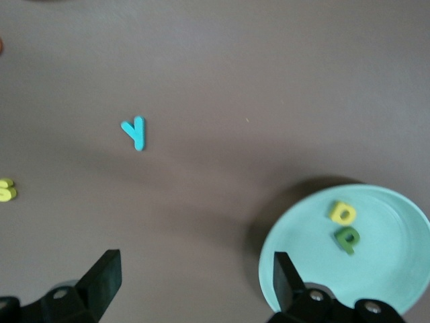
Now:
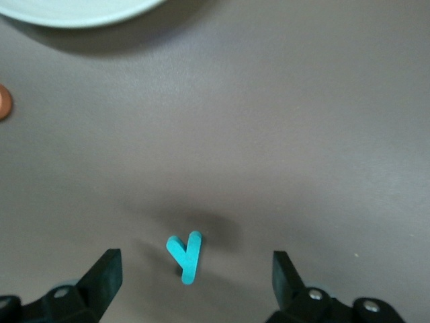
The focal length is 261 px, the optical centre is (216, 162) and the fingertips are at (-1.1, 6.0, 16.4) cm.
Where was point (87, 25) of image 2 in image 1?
out of view
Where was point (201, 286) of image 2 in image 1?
[150, 152]
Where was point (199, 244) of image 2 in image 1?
[143, 123]
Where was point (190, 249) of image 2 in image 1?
[137, 127]
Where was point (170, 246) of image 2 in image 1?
[124, 126]
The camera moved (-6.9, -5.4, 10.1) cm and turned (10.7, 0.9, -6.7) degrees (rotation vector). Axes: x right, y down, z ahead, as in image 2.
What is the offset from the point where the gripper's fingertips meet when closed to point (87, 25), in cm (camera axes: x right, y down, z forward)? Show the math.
Match in image 1: out of view, so can't triangulate
Depth by eye ≈ 15.0 cm
Right of the camera ≈ -7.5 cm
Down from the camera ≈ -8.0 cm
From the fingertips = (right, down, depth) − fingertips = (-7.5, -8.0, 15.0) − (-1.1, 6.0, 16.4) = (-6.4, -14.0, -1.4) cm
Would the fingertips close on that exact spot? no
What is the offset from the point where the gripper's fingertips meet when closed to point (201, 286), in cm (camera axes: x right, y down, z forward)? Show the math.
Match in image 1: (150, 152)
Lens distortion: small
With the camera's turn undone = (150, 152) rotated by (-10.7, -0.9, 6.7) degrees = (144, 193)
Shift in y = 193 − 286 = -93 px
Pixels from centre = 193 − 162 = 31 px
Depth = (focal length × move down − pixels from centre × move ahead) ÷ shift = (261 × (-5.4) − 31 × 10.1) ÷ (-93) = (-1409.4 − 313.1) ÷ (-93) = -1722.5 ÷ (-93) = 18.5 cm
Right of the camera = (x − centre x) × depth ÷ focal length = (201 − 216) × 18.5 ÷ 261 = -1.1 cm
Down from the camera = (y − centre y) × depth ÷ focal length = (286 − 162) × 18.5 ÷ 261 = 8.8 cm
From the fingertips = (right, down, depth) − fingertips = (-1.1, 8.8, 18.5) − (-1.1, 6.0, 16.4) = (0.0, 2.8, 2.1) cm
Would the fingertips close on that exact spot? no
